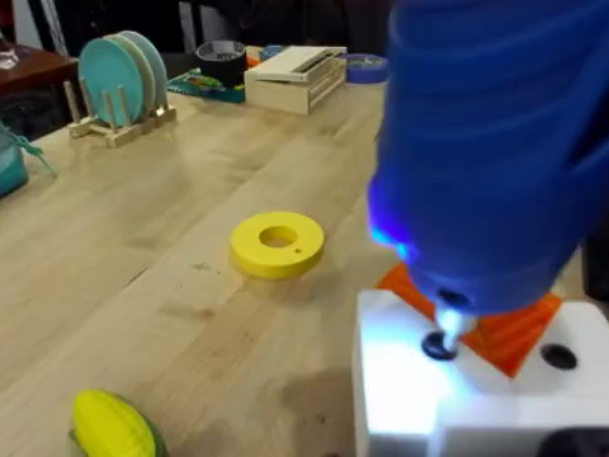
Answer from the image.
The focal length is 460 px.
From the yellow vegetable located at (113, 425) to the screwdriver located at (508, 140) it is 10.9 inches.
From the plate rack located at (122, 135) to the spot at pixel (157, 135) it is 1.9 inches.
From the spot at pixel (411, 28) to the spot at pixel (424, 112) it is 0.6 inches.
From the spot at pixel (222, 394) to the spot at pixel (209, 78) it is 24.3 inches.
